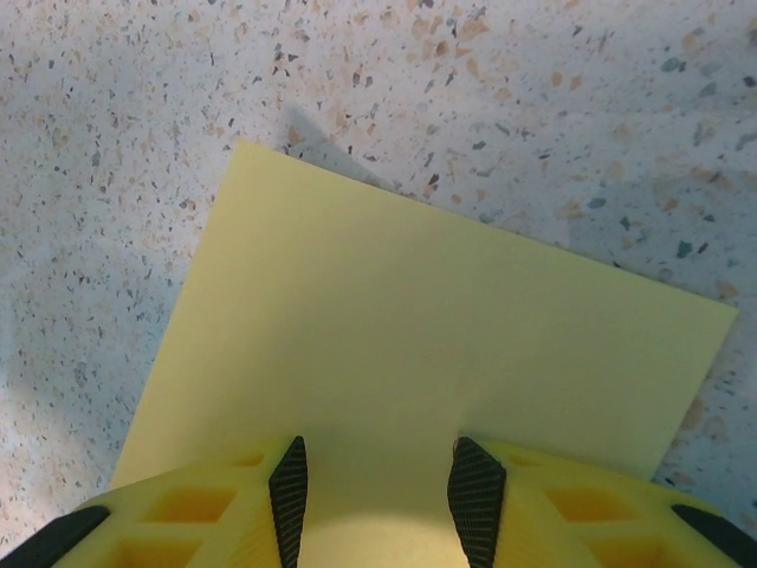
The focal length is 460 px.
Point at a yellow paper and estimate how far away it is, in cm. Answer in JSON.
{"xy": [363, 320], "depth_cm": 9.7}
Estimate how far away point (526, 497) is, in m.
0.065
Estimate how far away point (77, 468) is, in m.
0.161
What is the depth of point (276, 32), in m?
0.105
